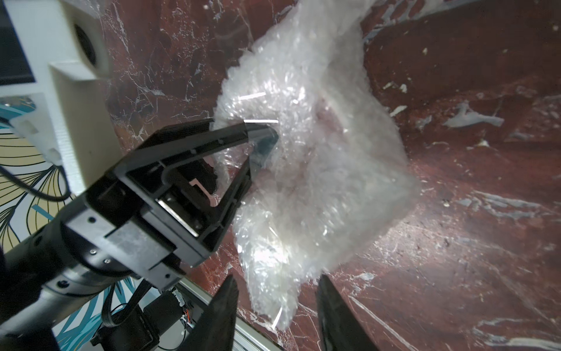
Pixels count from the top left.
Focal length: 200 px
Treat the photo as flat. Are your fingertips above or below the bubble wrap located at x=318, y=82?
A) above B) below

B

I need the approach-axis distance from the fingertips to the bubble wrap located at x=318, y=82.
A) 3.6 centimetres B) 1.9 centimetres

B

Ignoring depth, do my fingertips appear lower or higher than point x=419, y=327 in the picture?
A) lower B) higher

B

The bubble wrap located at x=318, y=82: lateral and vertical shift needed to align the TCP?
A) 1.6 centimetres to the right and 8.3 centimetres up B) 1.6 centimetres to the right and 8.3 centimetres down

A

